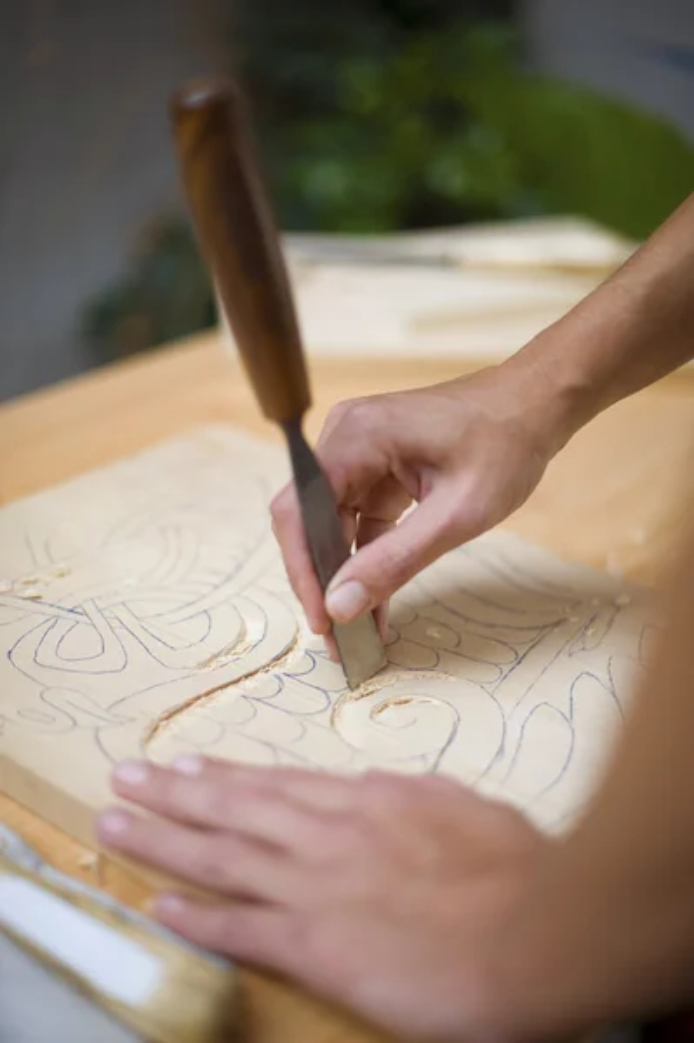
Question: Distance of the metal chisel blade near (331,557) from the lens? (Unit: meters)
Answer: 0.654 meters

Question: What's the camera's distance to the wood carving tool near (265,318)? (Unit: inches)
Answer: 23.7 inches

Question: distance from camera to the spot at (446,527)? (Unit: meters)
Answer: 0.670 meters

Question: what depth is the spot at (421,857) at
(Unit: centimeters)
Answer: 53.9 centimeters

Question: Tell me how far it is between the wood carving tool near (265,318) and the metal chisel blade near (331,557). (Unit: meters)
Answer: 0.110 meters

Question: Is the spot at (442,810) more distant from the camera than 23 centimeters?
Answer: Yes

